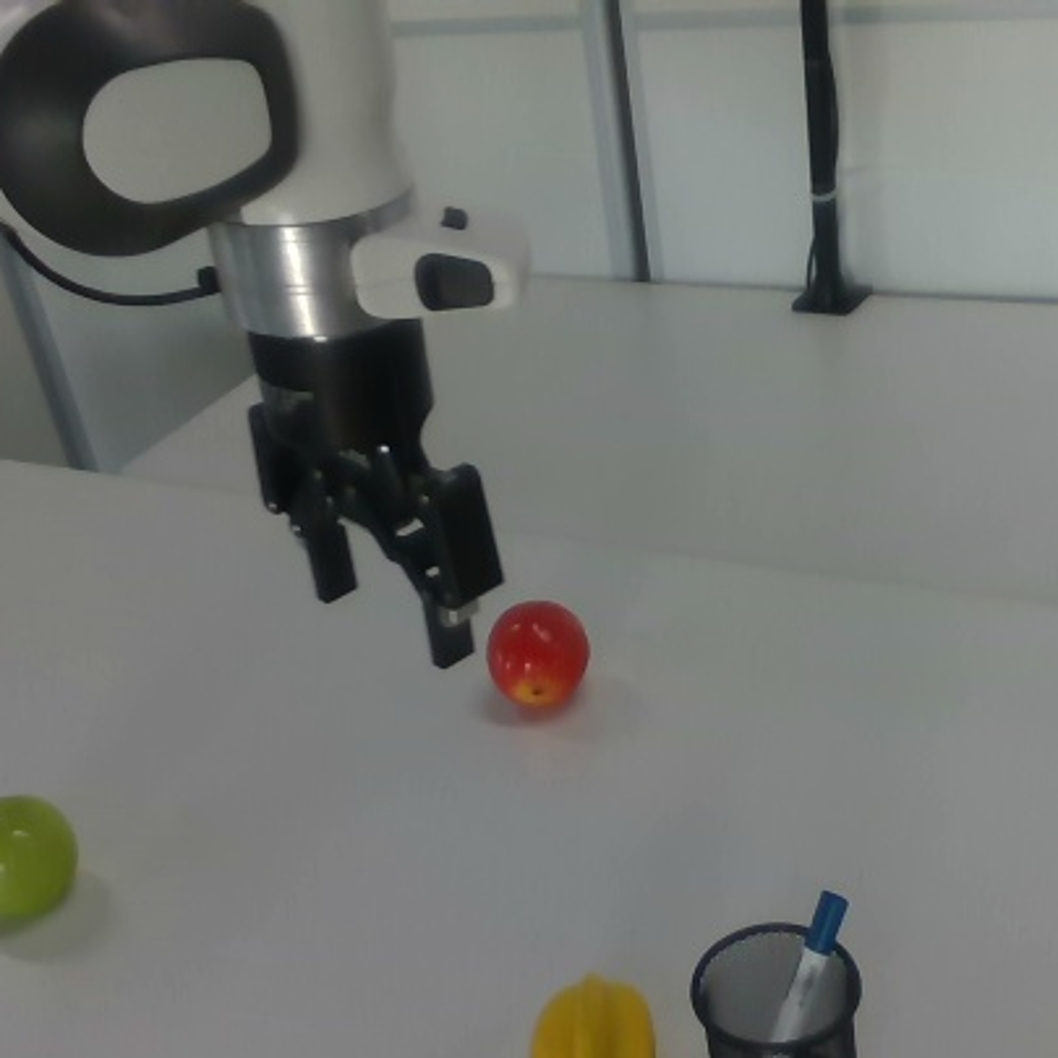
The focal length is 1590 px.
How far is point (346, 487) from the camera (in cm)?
70.6
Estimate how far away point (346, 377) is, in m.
0.663
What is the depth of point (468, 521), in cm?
69.0
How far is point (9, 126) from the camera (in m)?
0.530
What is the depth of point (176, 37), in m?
0.544
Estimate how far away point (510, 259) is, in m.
0.641
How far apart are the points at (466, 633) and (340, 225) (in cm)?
19.7
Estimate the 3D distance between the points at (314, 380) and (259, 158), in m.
0.110
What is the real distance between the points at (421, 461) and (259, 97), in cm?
18.1
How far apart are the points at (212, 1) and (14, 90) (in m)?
0.079
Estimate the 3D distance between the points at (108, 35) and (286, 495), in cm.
28.0
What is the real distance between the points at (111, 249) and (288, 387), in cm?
11.4
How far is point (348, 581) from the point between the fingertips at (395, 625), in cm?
4.5
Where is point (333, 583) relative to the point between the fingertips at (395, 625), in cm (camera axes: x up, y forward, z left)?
2.1, 2.0, 3.4
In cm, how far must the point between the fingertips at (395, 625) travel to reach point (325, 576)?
4.7
